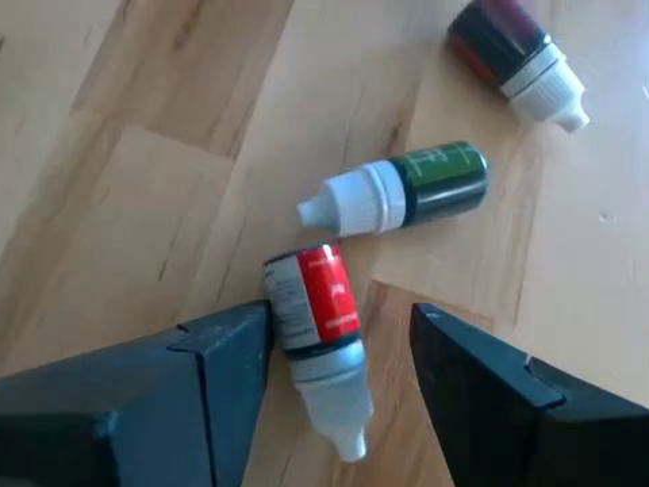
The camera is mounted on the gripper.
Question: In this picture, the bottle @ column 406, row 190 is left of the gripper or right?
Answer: Right, that's it.

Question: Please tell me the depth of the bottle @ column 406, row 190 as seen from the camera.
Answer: I'd estimate 9.6 centimetres.

